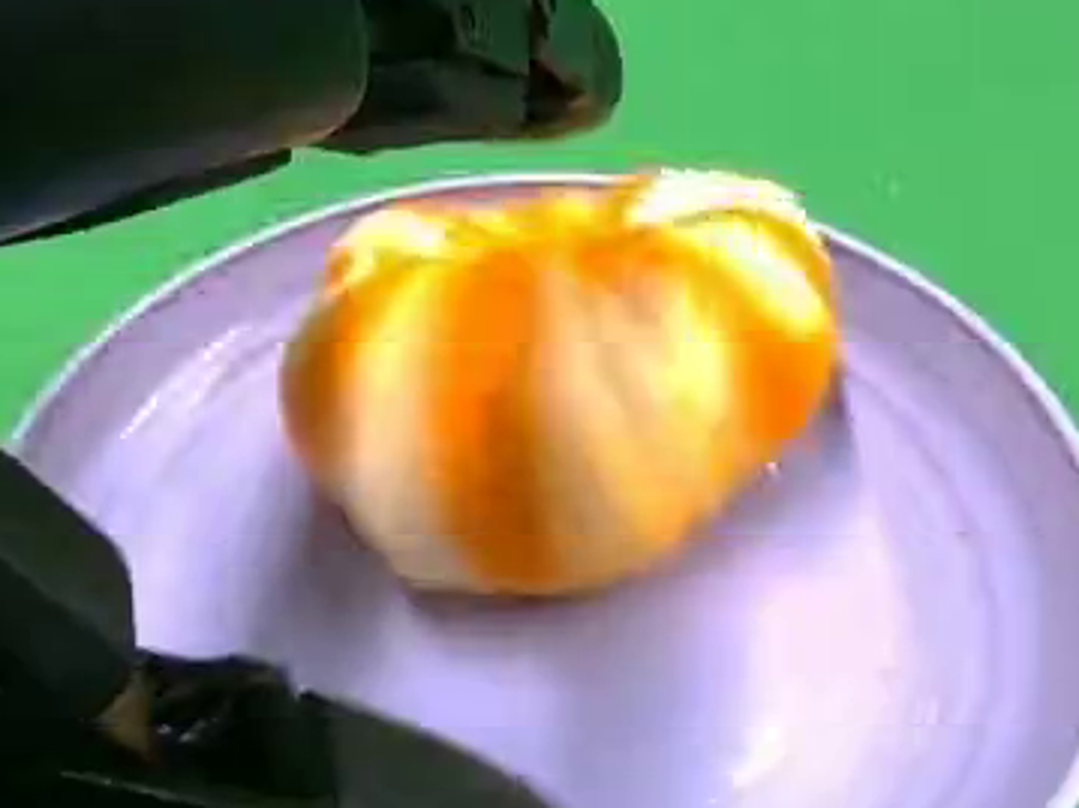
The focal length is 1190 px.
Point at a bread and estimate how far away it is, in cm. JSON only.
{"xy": [569, 367], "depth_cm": 19.2}
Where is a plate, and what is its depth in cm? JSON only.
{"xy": [915, 743], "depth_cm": 18.8}
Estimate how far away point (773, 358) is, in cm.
20.4
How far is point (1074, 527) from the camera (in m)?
0.198
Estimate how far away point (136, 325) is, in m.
0.258
